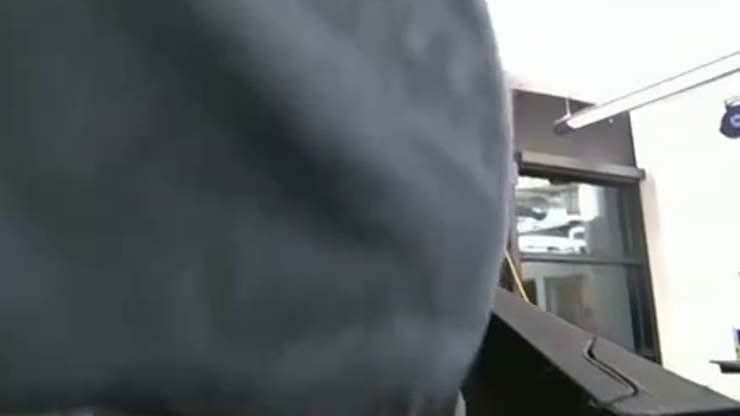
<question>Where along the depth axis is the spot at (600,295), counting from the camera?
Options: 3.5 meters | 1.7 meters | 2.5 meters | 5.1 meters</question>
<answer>5.1 meters</answer>
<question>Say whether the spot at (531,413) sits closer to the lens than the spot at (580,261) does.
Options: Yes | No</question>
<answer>Yes</answer>
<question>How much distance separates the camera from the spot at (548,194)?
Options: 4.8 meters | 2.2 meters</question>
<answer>4.8 meters</answer>
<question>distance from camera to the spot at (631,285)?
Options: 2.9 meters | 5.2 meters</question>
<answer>5.2 meters</answer>
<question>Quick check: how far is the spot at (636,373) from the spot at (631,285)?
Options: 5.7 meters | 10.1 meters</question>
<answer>5.7 meters</answer>
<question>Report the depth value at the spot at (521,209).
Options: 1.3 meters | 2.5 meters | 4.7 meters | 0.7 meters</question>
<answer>4.7 meters</answer>
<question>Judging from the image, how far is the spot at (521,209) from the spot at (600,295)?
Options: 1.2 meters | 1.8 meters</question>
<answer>1.2 meters</answer>
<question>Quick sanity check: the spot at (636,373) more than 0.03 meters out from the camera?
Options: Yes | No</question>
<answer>Yes</answer>
